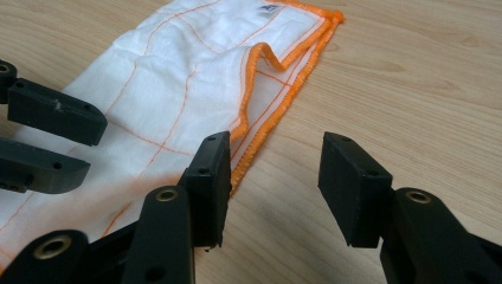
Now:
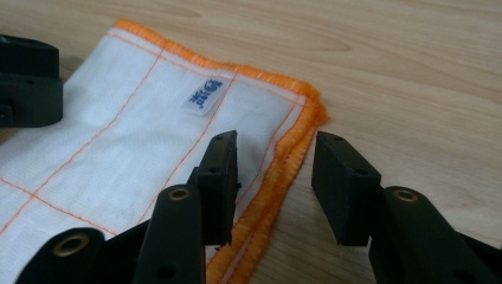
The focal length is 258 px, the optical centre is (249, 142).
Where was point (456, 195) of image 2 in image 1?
[394, 67]
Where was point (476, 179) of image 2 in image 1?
[405, 62]
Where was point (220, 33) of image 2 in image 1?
out of view
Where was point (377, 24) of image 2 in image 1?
out of view
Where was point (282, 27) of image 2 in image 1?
out of view
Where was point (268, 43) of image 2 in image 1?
out of view
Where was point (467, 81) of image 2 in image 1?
[409, 24]
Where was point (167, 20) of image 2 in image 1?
out of view
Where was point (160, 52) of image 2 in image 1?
out of view
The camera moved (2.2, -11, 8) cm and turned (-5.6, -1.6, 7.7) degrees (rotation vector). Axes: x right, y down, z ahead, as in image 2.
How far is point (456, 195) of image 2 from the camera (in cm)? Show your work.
In image 1: (394, 67)
Lens distortion: small
Without the rotation = (394, 67) rotated by (5.6, 1.6, -7.7) degrees = (396, 17)
Shift in y = 17 - 195 = -178 px
Pixels from centre = 17 - 142 = -125 px
Depth = (focal length * move down - pixels from centre * move ahead) / shift = (258 * (-11) - (-125) * 8) / (-178) = (-2838 - (-1000)) / (-178) = -1838 / (-178) = 10.3 cm
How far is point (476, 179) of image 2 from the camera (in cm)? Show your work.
In image 1: (405, 62)
Lens distortion: small
Without the rotation = (405, 62) rotated by (5.6, 1.6, -7.7) degrees = (407, 10)
Shift in y = 10 - 179 = -169 px
Pixels from centre = 10 - 142 = -132 px
Depth = (focal length * move down - pixels from centre * move ahead) / shift = (258 * (-11) - (-132) * 8) / (-169) = (-2838 - (-1056)) / (-169) = -1782 / (-169) = 10.5 cm
